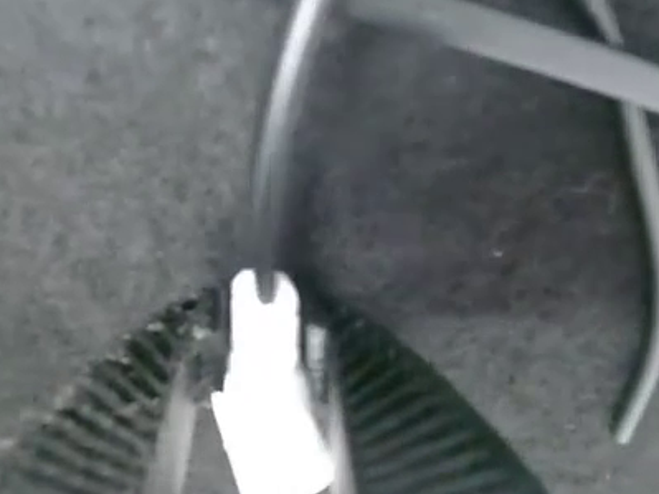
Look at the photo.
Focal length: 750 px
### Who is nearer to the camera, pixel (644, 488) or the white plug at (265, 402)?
Should be the white plug at (265, 402).

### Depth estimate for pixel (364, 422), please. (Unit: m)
0.099 m, roughly.

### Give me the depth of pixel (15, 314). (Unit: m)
Maybe 0.127 m.

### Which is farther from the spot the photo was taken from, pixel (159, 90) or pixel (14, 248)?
Pixel (14, 248), I'd say.

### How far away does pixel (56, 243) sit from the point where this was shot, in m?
Close to 0.115 m.

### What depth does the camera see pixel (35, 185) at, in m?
Estimated at 0.107 m.

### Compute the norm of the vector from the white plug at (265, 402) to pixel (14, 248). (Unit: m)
Approximately 0.046 m.

